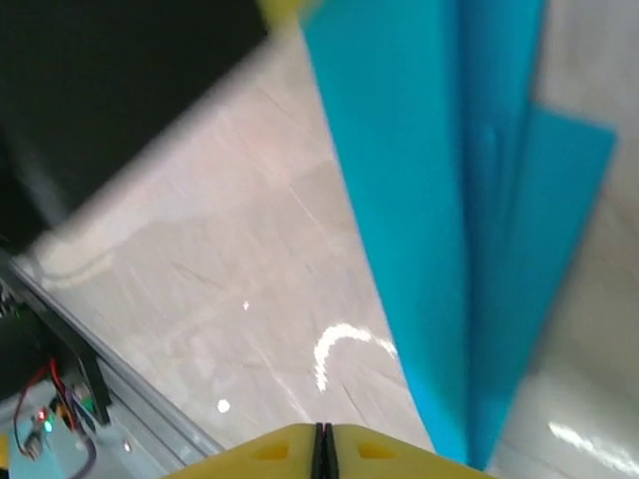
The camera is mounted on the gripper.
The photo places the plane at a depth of 9.6 cm.
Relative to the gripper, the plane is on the right.
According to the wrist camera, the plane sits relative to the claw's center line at 3.9 cm up.
